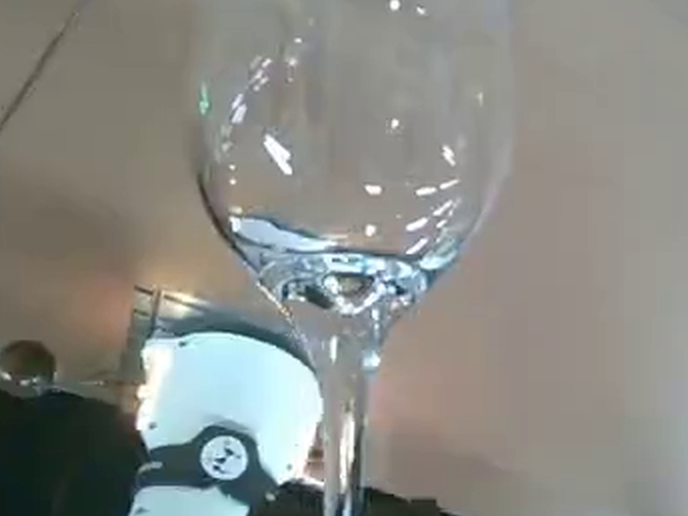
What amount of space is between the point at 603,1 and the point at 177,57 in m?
0.245

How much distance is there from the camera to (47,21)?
1.548ft

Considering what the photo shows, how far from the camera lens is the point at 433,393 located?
0.732 meters

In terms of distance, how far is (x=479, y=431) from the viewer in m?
0.774

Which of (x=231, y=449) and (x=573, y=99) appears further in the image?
(x=231, y=449)

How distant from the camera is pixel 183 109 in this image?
19.95 inches

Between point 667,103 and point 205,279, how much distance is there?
1.274 feet

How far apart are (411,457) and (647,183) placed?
477 millimetres

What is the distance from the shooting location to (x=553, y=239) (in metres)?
0.532

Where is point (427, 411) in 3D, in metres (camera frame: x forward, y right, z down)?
(0.763, 0.084, 0.153)

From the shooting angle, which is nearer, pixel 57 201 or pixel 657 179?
pixel 657 179

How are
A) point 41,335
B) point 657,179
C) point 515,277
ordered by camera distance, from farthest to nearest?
point 41,335 → point 515,277 → point 657,179

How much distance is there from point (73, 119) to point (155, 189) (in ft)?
0.242

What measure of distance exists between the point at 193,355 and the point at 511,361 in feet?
0.914

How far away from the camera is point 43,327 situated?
775 millimetres

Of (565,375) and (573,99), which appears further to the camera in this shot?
(565,375)

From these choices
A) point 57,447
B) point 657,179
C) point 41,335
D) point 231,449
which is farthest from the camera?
point 57,447

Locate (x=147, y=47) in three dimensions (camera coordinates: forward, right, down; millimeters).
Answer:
(472, -116, -125)

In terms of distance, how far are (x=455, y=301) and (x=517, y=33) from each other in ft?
0.820

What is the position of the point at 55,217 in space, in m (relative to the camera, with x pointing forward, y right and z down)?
(0.625, -0.226, -0.032)

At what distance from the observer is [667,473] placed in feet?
2.538

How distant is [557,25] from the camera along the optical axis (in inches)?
15.86

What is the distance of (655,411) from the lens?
26.85 inches
